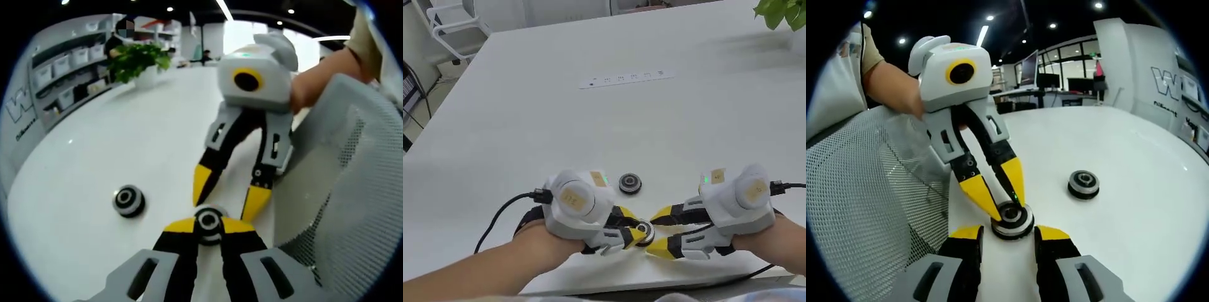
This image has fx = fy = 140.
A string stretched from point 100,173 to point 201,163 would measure 0.190 m.
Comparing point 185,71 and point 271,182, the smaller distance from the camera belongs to point 271,182.
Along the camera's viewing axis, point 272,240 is 0.110 m out.
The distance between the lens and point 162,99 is 0.466 m.
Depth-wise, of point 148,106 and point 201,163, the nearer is point 201,163.
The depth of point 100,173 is 0.194 m.
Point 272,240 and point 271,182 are 0.070 m apart.
